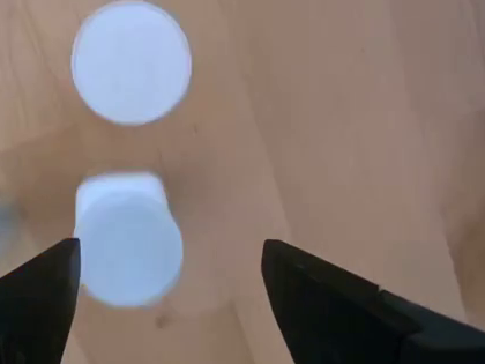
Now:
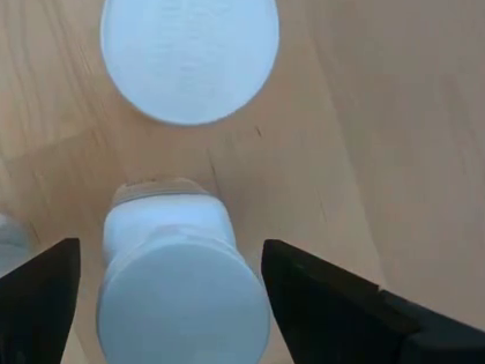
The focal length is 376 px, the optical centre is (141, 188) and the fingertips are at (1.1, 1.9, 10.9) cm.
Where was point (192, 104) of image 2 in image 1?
[135, 107]
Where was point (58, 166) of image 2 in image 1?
[39, 156]
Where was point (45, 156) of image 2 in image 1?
[29, 148]
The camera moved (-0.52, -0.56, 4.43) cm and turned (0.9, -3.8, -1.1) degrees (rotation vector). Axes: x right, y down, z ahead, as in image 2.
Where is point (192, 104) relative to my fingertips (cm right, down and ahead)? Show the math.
Match in image 1: (135, 107)
Lens distortion: small
Corrected for the turn = (135, 107) rotated by (-0.9, 3.8, 1.1) degrees = (161, 113)
Parallax in x = 161 - 192 = -31 px
Pixels from centre = 161 - 141 = 20 px
Depth = (focal length × move right - pixels from centre × move ahead) / parallax = (376 × (-0.52) - 20 × 4.43) / (-31) = (-195.52 - 88.6) / (-31) = -284.12 / (-31) = 9.2 cm
Right of the camera = (x - centre x) × depth / focal length = (192 - 141) × 9.2 / 376 = 1.2 cm
Down from the camera = (y - centre y) × depth / focal length = (104 - 188) × 9.2 / 376 = -2.1 cm
Offset = (right, down, depth) - fingertips = (1.2, -2.1, 9.2) - (1.1, 1.9, 10.9) = (0.1, -4.0, -1.7) cm
Between the fingers? no
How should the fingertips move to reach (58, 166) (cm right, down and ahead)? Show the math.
Match in image 1: (39, 156)
Lens distortion: small
Corrected for the turn = (39, 156) rotated by (-0.9, 3.8, 1.1) degrees = (66, 161)
Parallax in x = 66 - 58 = 8 px, too small to triangulate
Depth ≈ 16.0 cm
Right of the camera = (x - centre x) × depth / focal length = (58 - 141) × 16.0 / 376 = -3.5 cm
Down from the camera = (y - centre y) × depth / focal length = (166 - 188) × 16.0 / 376 = -0.9 cm
Offset = (right, down, depth) - fingertips = (-3.5, -0.9, 16.0) - (1.1, 1.9, 10.9) = (-4.6, -2.8, 5.1) cm
Between the fingers? no
